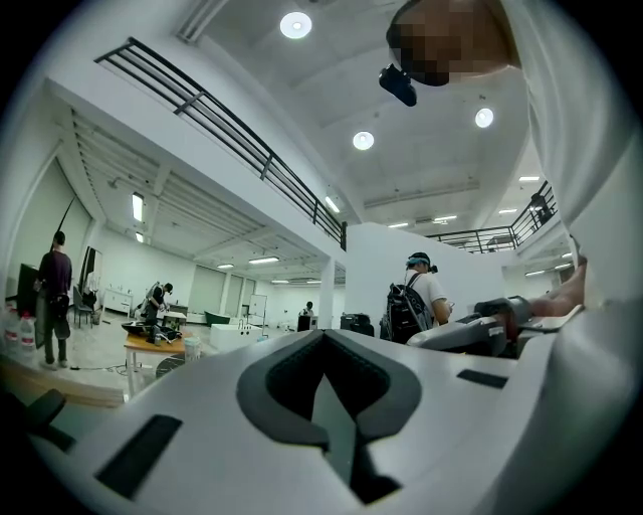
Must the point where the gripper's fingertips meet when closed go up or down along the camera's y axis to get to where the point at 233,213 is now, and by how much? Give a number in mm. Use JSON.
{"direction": "up", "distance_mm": 865}

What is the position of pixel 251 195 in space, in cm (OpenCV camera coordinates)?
(-95.5, -84.1, 188.0)

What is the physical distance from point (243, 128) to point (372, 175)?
5.054 meters

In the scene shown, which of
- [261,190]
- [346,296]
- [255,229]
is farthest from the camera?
[346,296]

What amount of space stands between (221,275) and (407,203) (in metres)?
9.800

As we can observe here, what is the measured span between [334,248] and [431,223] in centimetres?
697.6

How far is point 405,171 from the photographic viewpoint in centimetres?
509.3

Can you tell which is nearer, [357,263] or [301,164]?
[301,164]

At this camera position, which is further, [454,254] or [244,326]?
[244,326]

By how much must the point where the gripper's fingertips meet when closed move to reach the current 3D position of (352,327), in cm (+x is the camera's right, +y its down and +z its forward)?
(52.7, 118.4, 239.3)

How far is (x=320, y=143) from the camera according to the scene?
3.889 metres

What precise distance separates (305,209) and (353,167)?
11.347 ft

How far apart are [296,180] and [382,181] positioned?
436.9 cm

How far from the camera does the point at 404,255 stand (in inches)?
151.72

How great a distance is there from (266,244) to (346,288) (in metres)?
2.552

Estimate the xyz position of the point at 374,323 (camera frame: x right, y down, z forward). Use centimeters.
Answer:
(137.8, 174.1, 368.4)

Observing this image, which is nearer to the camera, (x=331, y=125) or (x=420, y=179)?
(x=331, y=125)

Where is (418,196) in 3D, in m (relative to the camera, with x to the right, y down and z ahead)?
(4.545, -2.851, 6.157)

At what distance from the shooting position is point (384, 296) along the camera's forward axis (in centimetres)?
379.6

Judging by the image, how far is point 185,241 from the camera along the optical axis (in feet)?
13.127

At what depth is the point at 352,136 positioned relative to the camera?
4092 mm

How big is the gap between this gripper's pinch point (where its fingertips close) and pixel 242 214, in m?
2.997

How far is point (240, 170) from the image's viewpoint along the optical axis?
5.648ft

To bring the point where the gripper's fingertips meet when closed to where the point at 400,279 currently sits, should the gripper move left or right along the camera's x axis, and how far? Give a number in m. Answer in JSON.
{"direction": "right", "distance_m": 2.072}

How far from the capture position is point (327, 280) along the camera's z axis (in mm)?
3672

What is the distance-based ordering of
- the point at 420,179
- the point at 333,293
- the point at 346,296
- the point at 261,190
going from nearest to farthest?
the point at 261,190, the point at 333,293, the point at 346,296, the point at 420,179

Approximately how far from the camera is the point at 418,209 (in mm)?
7039
